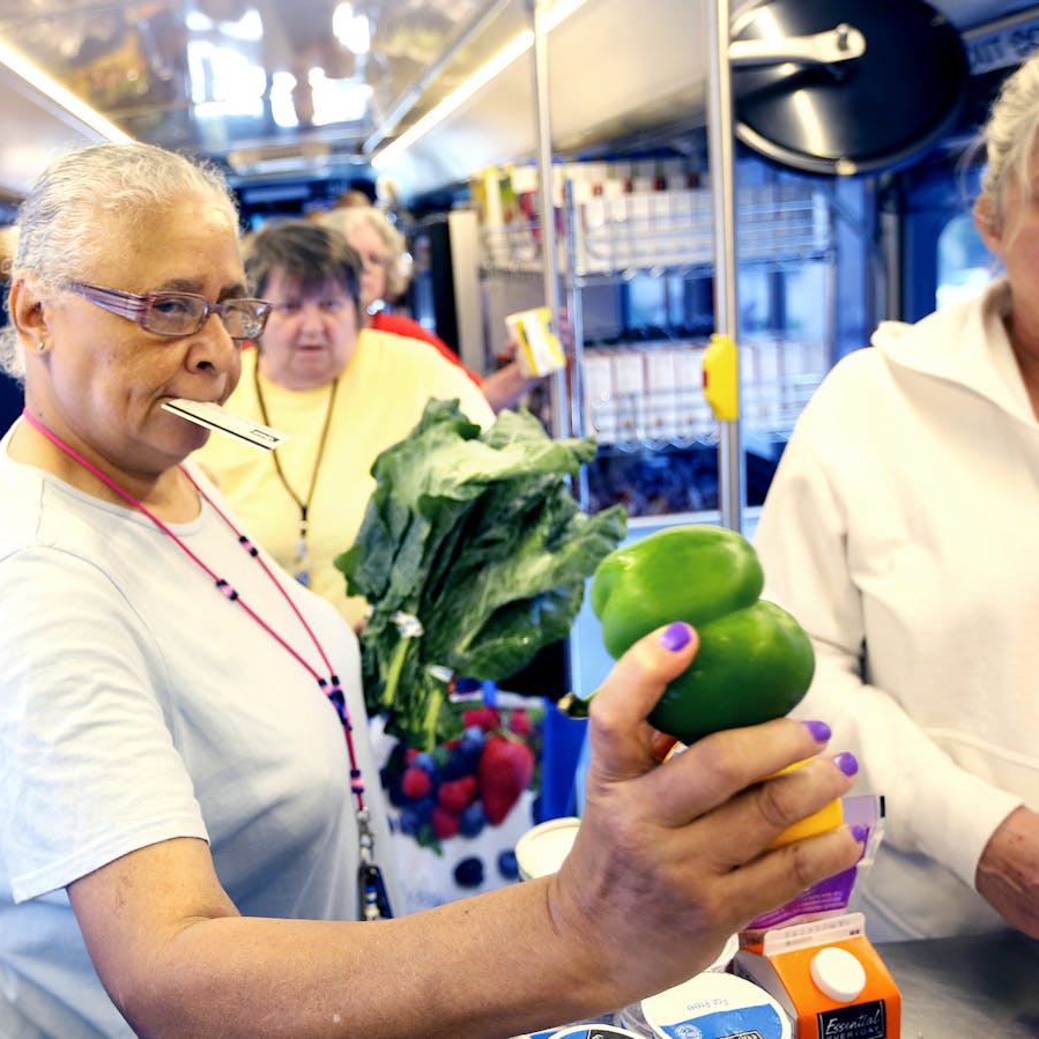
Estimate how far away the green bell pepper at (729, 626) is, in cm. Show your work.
Edges: (646, 537), (759, 724)
Physical size ≈ 15.2 cm
Size in the image = √((759 - 646)² + (724 - 537)²) = 218 px
Focal length ≈ 1110 px
Distance = focal length × physical size / size in the image = 1110 × 15.2 / 218 = 77.4 cm
